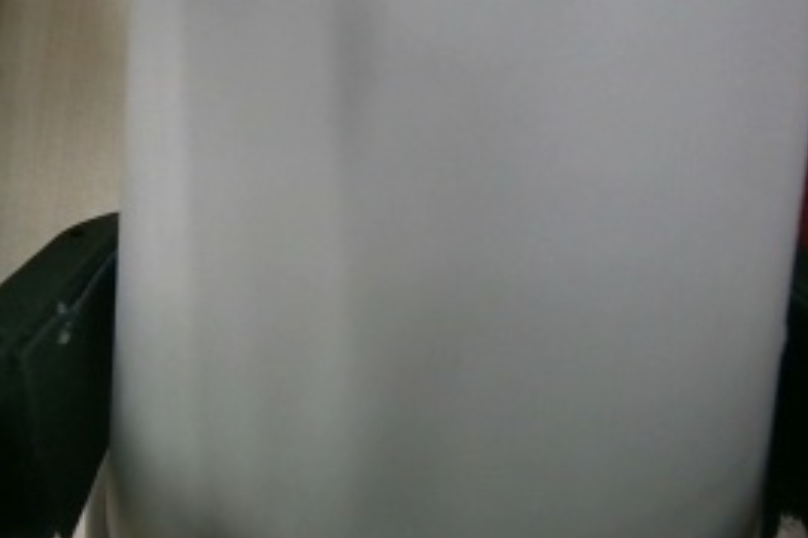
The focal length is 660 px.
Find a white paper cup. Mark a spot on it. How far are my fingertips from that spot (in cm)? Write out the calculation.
Where the fingertips would meet: at (403, 244), depth ~ 11.4 cm
White paper cup: at (463, 202), depth ~ 5.3 cm
Ahead = object depth - fingertip depth = 5.3 - 11.4 = -6.1 cm
Right of the fingertips ~ 0.0 cm
Down from the fingertips ~ -0.7 cm
Straight-line distance = sqrt(ahead**2 + right**2 + down**2) = sqrt((-6.1)**2 + 0.0**2 + (-0.7)**2) = 6.1 cm
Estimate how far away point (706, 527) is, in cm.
6.2
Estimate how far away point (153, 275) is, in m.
0.063
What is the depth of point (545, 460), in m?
0.056
